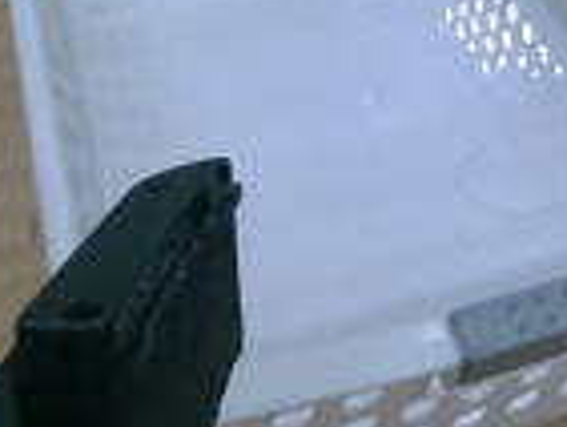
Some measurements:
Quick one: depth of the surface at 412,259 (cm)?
27
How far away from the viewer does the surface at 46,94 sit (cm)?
20
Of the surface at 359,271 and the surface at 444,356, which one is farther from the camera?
surface at 359,271
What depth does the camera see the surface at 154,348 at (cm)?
8
